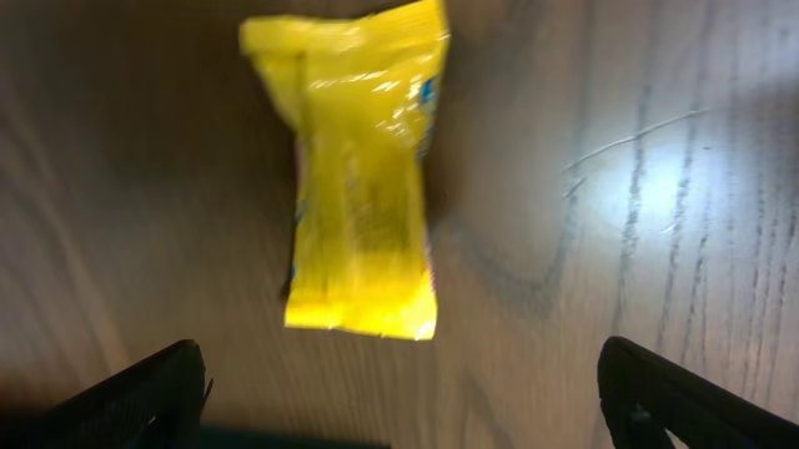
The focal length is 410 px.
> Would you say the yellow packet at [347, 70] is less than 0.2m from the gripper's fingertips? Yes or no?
yes
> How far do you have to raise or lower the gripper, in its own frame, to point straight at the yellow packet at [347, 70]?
0.062m up
